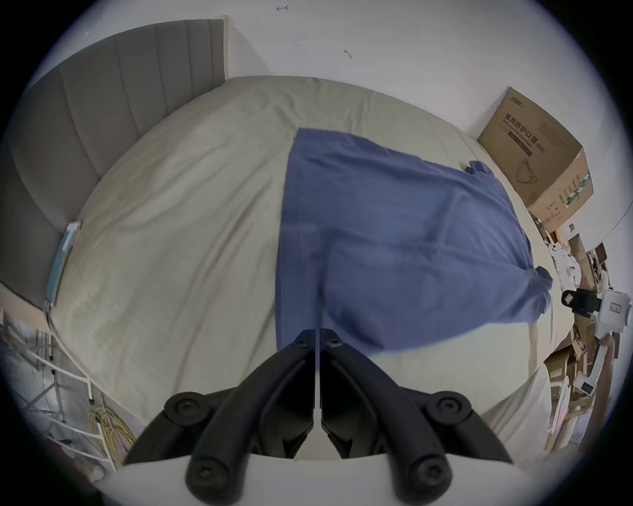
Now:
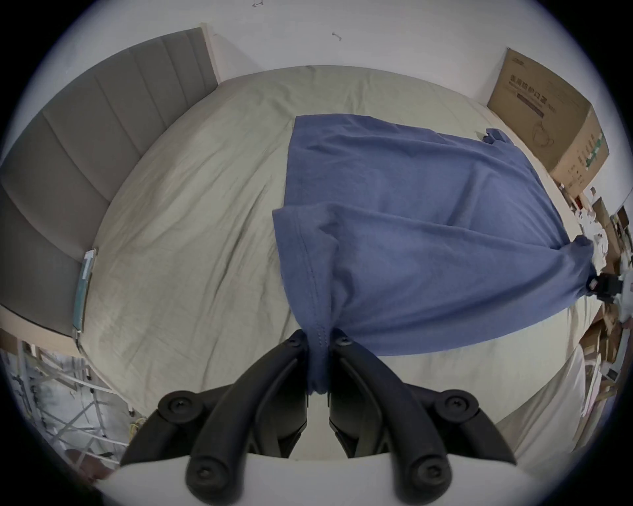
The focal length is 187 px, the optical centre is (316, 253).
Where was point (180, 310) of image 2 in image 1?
[165, 293]
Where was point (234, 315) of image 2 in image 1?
[220, 302]
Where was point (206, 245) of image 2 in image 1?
[199, 234]
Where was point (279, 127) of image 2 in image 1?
[281, 135]
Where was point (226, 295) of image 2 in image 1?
[214, 284]
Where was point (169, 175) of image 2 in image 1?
[168, 160]
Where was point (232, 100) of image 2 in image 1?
[238, 99]
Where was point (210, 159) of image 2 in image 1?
[211, 153]
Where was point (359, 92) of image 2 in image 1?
[359, 113]
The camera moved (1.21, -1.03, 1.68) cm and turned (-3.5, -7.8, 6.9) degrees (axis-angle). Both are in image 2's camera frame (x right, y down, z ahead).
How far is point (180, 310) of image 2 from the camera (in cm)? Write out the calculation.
Same point in image 1: (165, 293)
Lens distortion: too large to triangulate
Depth ≈ 15.3 cm
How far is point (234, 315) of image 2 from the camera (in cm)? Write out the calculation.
Same point in image 1: (220, 302)
Lens distortion: too large to triangulate
Depth ≈ 15.2 cm
